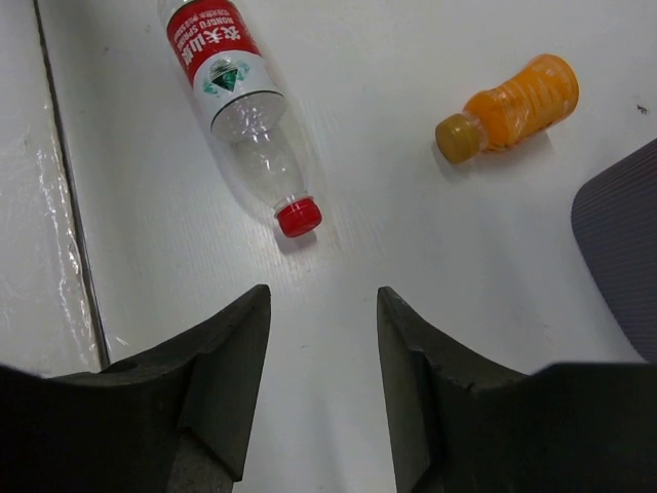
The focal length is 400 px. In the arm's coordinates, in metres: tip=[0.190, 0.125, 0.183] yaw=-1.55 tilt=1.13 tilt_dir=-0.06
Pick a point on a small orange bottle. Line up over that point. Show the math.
Small orange bottle: pixel (503, 115)
Going straight down, the gripper lands at: (293, 323)
Offset right in the image: about 0.165 m
Offset up in the image: about 0.169 m
Image right, in the arm's axes = (cos(yaw), sin(yaw)) = (cos(-1.55), sin(-1.55)) = (0.021, -1.000)
Image up, in the arm's axes = (-sin(yaw), cos(yaw)) = (1.000, 0.021)
Move = offset right * image right + offset up * image up = 0.165 * (0.021, -1.000) + 0.169 * (1.000, 0.021) = (0.172, -0.161) m
New position = tip + move = (0.190, 0.125) + (0.172, -0.161) = (0.362, -0.036) m
Distance to move = sqrt(0.172^2 + (-0.161)^2) = 0.236 m
Lined up before the move (within 0.02 m)? 0.236 >= 0.02, so no
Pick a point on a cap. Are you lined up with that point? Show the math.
Cap: pixel (300, 218)
Going straight down, the gripper lands at: (293, 323)
Offset right in the image: about 0.000 m
Offset up in the image: about 0.072 m
Image right, in the arm's axes = (cos(yaw), sin(yaw)) = (cos(-1.55), sin(-1.55)) = (0.021, -1.000)
Image up, in the arm's axes = (-sin(yaw), cos(yaw)) = (1.000, 0.021)
Move = offset right * image right + offset up * image up = 0.000 * (0.021, -1.000) + 0.072 * (1.000, 0.021) = (0.072, 0.002) m
New position = tip + move = (0.190, 0.125) + (0.072, 0.002) = (0.262, 0.127) m
Distance to move = sqrt(0.072^2 + 0.002^2) = 0.072 m
Lined up (within 0.02 m)? 0.072 >= 0.02, so no
